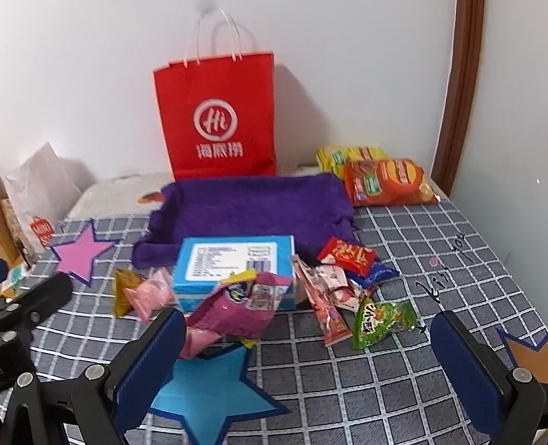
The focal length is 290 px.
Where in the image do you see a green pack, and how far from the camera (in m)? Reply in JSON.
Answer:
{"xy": [383, 322], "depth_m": 0.299}

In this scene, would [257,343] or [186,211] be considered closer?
[257,343]

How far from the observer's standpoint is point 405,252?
0.434 m

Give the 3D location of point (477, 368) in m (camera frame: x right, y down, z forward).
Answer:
(0.060, 0.045, 0.064)

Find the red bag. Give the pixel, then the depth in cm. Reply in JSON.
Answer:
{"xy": [218, 120], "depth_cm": 52.7}

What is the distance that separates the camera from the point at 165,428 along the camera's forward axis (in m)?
0.237

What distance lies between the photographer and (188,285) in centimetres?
34.0

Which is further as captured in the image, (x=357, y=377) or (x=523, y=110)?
(x=523, y=110)

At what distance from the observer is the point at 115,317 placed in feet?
1.177

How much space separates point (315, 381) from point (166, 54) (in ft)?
2.203

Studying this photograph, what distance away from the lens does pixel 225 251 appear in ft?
1.236

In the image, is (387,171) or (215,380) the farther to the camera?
(387,171)

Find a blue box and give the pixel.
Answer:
[234, 268]

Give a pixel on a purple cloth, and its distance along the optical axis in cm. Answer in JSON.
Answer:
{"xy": [256, 209], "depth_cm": 54.5}

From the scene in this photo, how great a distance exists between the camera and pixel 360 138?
691mm

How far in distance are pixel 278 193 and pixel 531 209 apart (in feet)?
1.755

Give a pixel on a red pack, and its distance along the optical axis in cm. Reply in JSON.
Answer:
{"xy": [347, 257], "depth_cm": 37.0}

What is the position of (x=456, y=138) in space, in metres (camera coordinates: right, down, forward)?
(0.482, -0.231, 0.640)

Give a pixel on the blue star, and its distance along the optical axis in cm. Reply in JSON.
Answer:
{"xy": [213, 402], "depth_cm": 26.6}

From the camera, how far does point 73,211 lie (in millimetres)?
591

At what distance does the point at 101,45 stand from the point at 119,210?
15.69 inches

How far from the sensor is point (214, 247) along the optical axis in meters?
0.383

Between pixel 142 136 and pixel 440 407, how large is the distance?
30.80 inches
